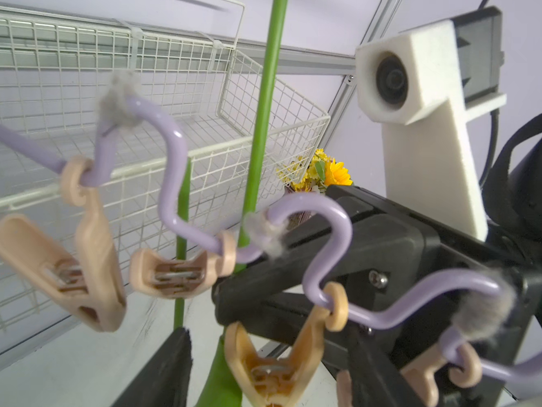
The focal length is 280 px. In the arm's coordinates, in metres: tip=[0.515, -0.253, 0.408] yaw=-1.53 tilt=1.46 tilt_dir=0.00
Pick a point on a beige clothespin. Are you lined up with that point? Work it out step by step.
Beige clothespin: pixel (195, 275)
Where the gripper would land if lowered vertically: (247, 384)
Gap right in the image ≈ -0.032 m
Gap up in the image ≈ 0.011 m
Image right, in the arm's axes = (cos(yaw), sin(yaw)) = (cos(-1.53), sin(-1.53)) = (0.041, -0.999)
Image up, in the arm's axes = (-sin(yaw), cos(yaw)) = (0.999, 0.041)
Move = gap right * image right + gap up * image up = -0.032 * (0.041, -0.999) + 0.011 * (0.999, 0.041) = (0.010, 0.032) m
Target = tip + move = (0.515, -0.253) + (0.010, 0.032) = (0.525, -0.221) m
Length of the move = sqrt(0.010^2 + 0.032^2) = 0.034 m
Lined up (within 0.02 m)? 0.034 >= 0.02, so no
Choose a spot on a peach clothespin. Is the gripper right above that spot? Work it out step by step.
Peach clothespin: pixel (81, 283)
Where the gripper would land if lowered vertically: (247, 384)
Gap right in the image ≈ -0.065 m
Gap up in the image ≈ 0.006 m
Image right, in the arm's axes = (cos(yaw), sin(yaw)) = (cos(-1.53), sin(-1.53)) = (0.041, -0.999)
Image up, in the arm's axes = (-sin(yaw), cos(yaw)) = (0.999, 0.041)
Move = gap right * image right + gap up * image up = -0.065 * (0.041, -0.999) + 0.006 * (0.999, 0.041) = (0.003, 0.065) m
Target = tip + move = (0.515, -0.253) + (0.003, 0.065) = (0.518, -0.188) m
Length of the move = sqrt(0.003^2 + 0.065^2) = 0.065 m
Lined up (within 0.02 m)? 0.065 >= 0.02, so no
